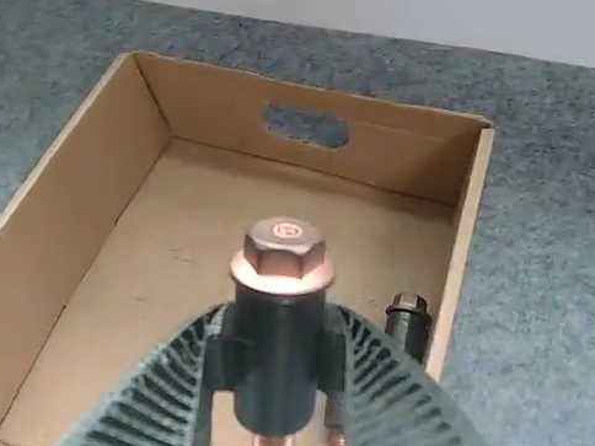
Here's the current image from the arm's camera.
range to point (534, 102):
32.8 cm.
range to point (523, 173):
30.5 cm.
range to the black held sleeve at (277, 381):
11.4 cm.
